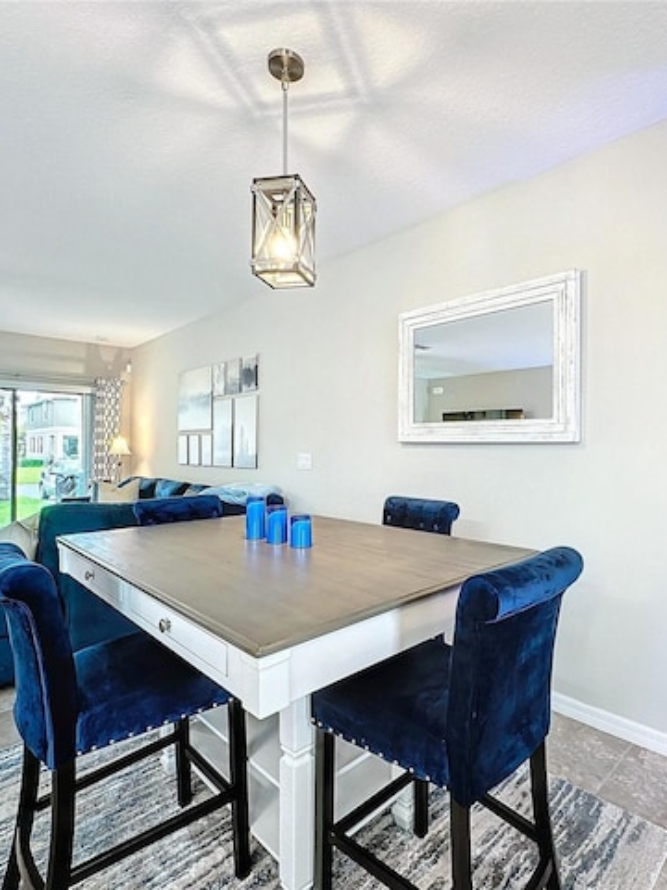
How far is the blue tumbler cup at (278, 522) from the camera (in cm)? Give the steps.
Endpoints: (277, 505), (276, 544)
Actual size: about 15.6 cm
Apparent size = sqrt((277 - 276)^2 + (544 - 505)^2) = 39 px
Focal length: about 480 px
Distance = focal length * actual size / apparent size = 480 * 15.6 / 39 = 192.0 cm
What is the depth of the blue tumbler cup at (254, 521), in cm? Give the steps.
Endpoints: (256, 497), (254, 541)
Actual size: about 18.0 cm
Apparent size = sqrt((256 - 254)^2 + (541 - 497)^2) = 44 px
Distance = focal length * actual size / apparent size = 480 * 18.0 / 44 = 196.4 cm
